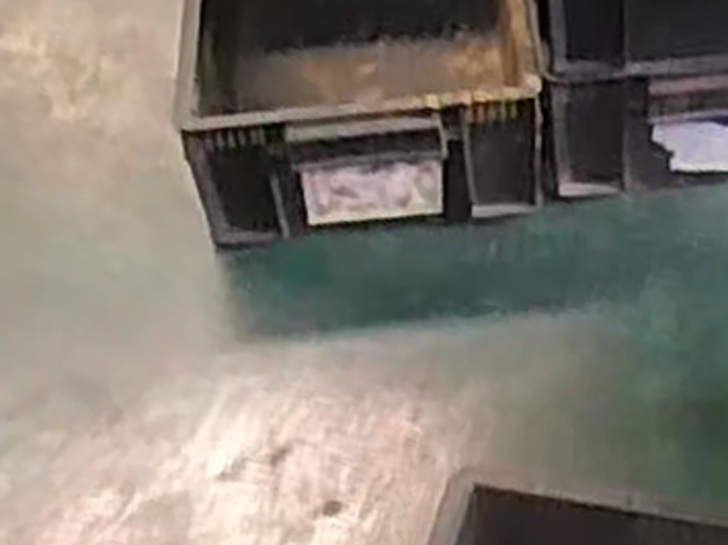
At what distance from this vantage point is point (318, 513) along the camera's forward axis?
904mm

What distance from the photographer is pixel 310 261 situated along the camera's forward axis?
3.549 feet

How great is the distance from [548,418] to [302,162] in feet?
0.852

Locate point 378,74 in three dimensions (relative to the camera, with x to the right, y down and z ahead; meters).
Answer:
(0.013, -0.164, 1.247)

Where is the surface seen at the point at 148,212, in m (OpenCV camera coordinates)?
(-0.159, -0.044, 1.136)

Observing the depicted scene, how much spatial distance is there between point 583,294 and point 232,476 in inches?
11.04

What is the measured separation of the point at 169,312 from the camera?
105.9 cm

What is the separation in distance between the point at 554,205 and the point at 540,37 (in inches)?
5.10

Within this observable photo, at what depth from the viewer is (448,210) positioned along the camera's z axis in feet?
3.570

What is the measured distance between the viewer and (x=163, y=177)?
1.155m

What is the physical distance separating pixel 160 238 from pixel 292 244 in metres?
0.101

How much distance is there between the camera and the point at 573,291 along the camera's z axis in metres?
1.039

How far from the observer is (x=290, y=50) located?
49.33 inches

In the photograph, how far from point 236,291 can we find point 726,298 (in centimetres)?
34.6

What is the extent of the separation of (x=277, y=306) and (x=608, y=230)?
0.804 feet

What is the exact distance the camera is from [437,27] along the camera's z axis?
4.278 ft

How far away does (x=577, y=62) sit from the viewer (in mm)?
1016

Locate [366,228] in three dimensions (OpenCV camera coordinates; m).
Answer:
(0.002, -0.032, 1.101)
